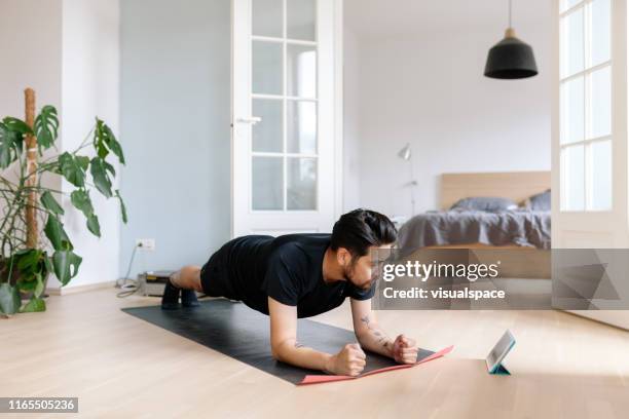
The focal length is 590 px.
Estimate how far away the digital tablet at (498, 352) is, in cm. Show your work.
Edges: (507, 330), (500, 374)
Actual size ≈ 15.7 cm
Size in the image = √((507 - 500)² + (374 - 330)²) = 45 px
Depth = focal length × actual size / size in the image = 590 × 15.7 / 45 = 205.8 cm
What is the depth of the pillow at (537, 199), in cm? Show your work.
Edges: (524, 203), (551, 203)
Actual size ≈ 30.1 cm
Size in the image = 551 - 524 = 27 px
Depth = focal length × actual size / size in the image = 590 × 30.1 / 27 = 657.7 cm
